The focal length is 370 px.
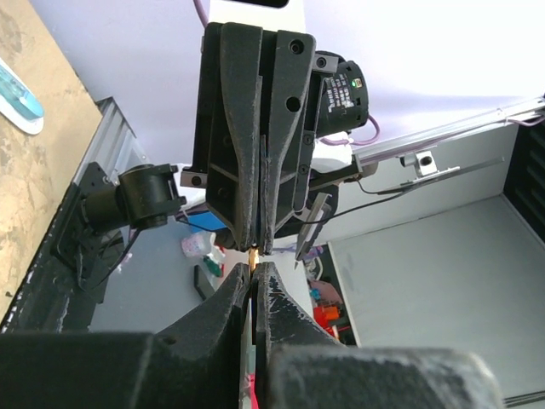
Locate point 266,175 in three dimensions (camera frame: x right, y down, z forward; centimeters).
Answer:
(-0.3, -1.3, 16.2)

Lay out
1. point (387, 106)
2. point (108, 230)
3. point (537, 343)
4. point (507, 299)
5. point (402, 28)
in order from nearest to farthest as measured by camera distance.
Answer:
point (108, 230), point (402, 28), point (387, 106), point (537, 343), point (507, 299)

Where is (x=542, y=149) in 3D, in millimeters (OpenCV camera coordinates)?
(2171, -442, 2892)

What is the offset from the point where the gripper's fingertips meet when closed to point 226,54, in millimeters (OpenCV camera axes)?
(-18, -102, 37)

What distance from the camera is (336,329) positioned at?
2.92m

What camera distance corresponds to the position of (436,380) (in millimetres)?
31

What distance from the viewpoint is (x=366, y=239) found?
11.223ft

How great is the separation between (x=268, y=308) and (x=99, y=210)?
501mm

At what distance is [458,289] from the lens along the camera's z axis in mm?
2947

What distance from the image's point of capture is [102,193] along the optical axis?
1.753 ft

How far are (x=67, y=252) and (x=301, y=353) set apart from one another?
529 millimetres

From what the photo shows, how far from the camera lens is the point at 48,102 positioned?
1.786 ft

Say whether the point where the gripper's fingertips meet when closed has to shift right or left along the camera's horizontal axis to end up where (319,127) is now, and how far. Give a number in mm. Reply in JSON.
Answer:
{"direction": "right", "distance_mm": 44}

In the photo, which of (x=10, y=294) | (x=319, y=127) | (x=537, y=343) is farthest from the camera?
(x=537, y=343)

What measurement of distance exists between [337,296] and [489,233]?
1.49 m

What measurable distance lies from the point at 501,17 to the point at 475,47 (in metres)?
0.06

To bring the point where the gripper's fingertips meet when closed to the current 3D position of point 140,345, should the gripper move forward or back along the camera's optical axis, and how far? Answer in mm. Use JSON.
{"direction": "back", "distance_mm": 115}

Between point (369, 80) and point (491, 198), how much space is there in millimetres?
3301

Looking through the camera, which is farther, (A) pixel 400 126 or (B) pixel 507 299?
(B) pixel 507 299

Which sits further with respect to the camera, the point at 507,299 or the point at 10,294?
the point at 507,299

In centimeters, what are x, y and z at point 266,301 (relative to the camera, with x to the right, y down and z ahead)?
(-0.1, 2.6, 9.9)

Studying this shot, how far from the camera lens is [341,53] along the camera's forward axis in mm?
716

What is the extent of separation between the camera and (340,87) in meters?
0.28

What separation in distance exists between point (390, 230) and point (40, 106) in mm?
3300

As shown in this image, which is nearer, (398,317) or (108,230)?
(108,230)

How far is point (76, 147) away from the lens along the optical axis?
0.58 metres

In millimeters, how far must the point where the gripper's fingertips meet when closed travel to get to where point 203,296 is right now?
818
